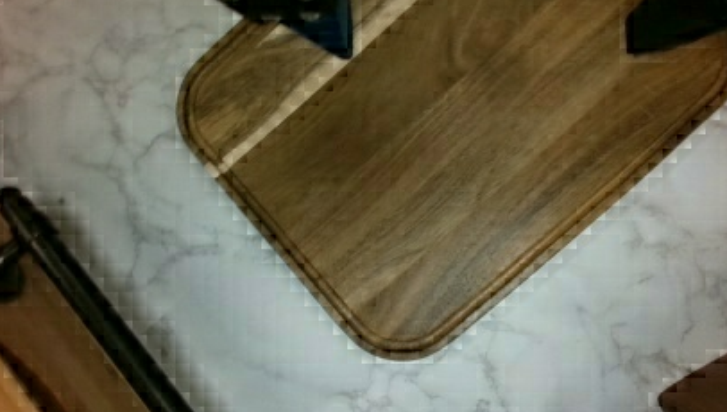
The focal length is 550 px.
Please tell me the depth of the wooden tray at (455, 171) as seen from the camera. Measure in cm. around 43.8 centimetres
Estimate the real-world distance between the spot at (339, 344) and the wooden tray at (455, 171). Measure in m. around 0.169 metres
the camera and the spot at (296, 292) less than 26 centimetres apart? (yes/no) no
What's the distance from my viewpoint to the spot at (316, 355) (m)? around 0.452 metres
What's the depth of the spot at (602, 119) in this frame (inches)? around 17.0 inches
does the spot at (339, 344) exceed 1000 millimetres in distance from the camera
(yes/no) no
